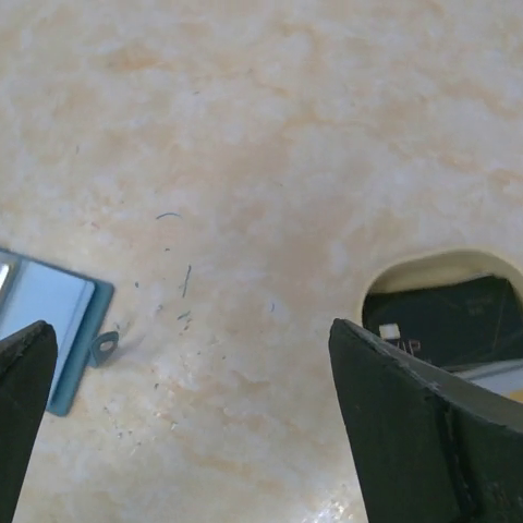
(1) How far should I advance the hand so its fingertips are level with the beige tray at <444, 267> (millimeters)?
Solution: 102 millimeters.
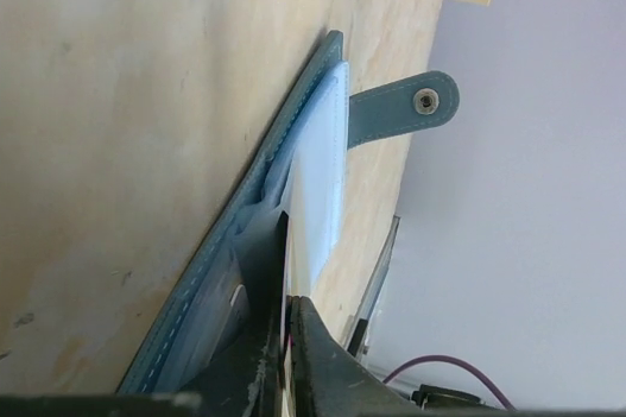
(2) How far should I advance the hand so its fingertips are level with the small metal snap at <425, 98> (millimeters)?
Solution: 83 millimeters.
